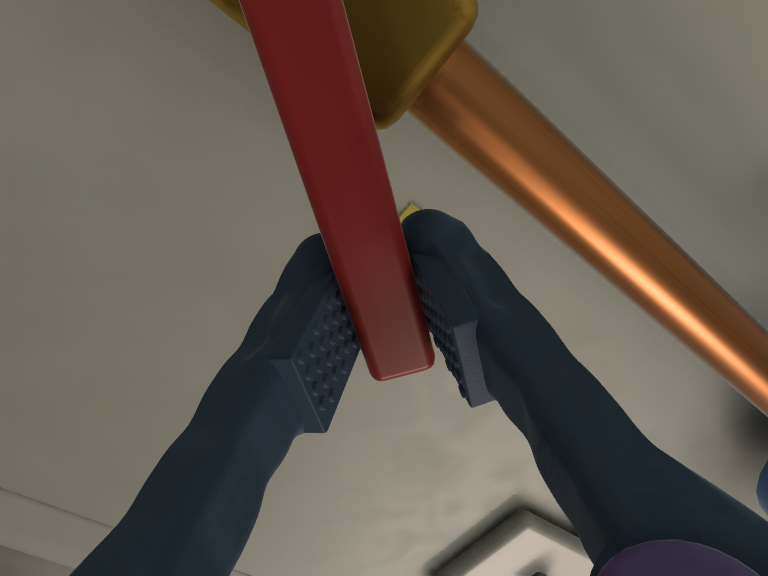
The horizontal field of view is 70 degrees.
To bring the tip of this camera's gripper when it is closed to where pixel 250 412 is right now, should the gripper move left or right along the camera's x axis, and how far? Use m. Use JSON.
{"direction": "left", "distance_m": 0.023}

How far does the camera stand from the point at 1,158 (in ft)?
0.605

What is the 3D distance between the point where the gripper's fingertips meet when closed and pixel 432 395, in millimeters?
136

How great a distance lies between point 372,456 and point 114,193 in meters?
0.169

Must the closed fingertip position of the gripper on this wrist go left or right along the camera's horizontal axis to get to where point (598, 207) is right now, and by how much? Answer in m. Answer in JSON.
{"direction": "right", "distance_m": 0.057}

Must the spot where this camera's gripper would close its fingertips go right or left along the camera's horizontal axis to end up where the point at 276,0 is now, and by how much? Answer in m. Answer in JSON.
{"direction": "left", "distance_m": 0.017}

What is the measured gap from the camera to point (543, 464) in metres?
0.082

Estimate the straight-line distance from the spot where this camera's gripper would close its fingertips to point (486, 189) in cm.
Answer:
8.7

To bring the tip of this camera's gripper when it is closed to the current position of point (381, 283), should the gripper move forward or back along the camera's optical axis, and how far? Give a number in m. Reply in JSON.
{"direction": "back", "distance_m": 0.022}

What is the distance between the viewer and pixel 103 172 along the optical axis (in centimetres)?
19.0

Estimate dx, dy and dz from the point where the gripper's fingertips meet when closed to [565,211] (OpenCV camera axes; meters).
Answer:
(0.048, -0.016, 0.011)

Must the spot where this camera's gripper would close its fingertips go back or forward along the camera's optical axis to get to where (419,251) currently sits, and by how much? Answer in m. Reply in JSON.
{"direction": "back", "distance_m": 0.019}

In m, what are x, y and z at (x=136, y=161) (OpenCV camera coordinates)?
(-0.085, -0.043, 0.189)

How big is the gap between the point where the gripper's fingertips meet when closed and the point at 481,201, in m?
0.087

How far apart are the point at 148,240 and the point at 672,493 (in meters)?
0.191

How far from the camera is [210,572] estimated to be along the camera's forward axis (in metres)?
0.082

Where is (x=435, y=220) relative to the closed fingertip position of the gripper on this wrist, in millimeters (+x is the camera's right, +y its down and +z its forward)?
(11, -11, -17)

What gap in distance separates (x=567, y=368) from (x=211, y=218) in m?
0.155

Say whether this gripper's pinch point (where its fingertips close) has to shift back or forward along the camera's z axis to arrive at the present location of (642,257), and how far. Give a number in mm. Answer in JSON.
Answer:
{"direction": "forward", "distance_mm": 21}

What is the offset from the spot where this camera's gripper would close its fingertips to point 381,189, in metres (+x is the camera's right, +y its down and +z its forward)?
(-0.001, -0.015, -0.032)
